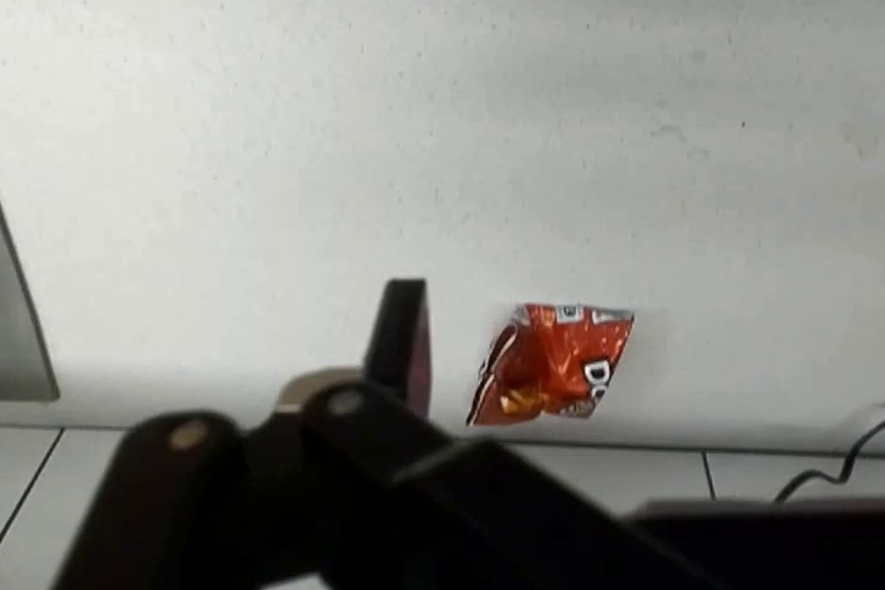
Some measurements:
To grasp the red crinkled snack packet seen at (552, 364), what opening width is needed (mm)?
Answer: About 108 millimetres
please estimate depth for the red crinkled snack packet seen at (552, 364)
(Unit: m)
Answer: About 0.723 metres
